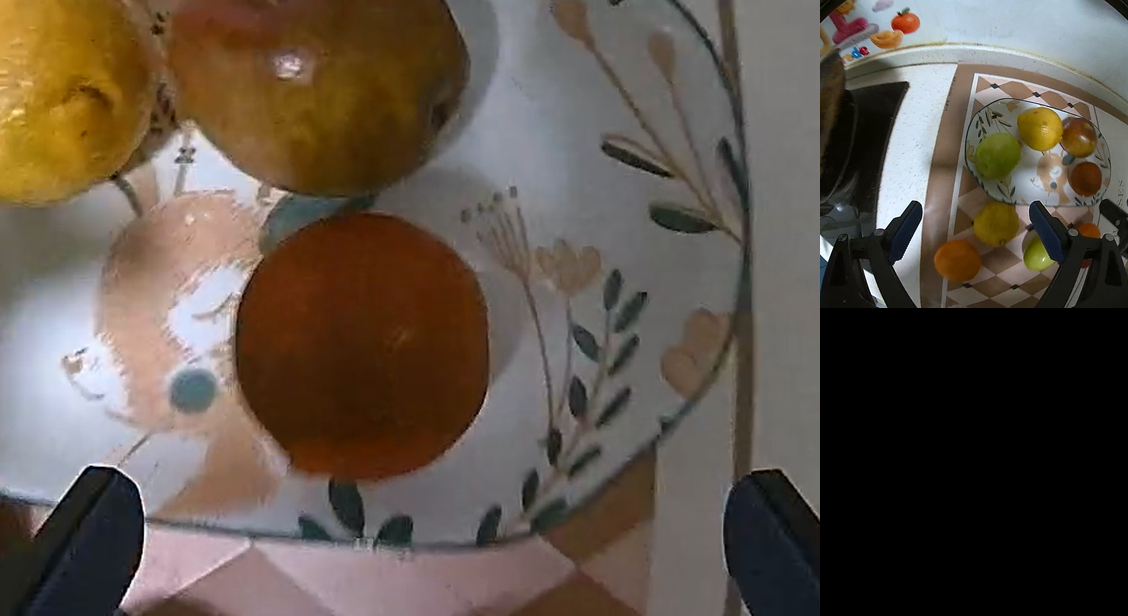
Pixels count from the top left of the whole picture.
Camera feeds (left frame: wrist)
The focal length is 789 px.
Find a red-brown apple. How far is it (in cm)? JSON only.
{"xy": [313, 50], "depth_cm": 14.6}
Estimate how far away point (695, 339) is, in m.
0.162
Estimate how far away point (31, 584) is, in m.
0.079
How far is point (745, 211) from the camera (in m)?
0.162
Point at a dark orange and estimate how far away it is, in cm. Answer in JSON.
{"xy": [360, 346], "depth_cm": 13.8}
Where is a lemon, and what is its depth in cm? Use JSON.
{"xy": [42, 80], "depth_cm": 15.8}
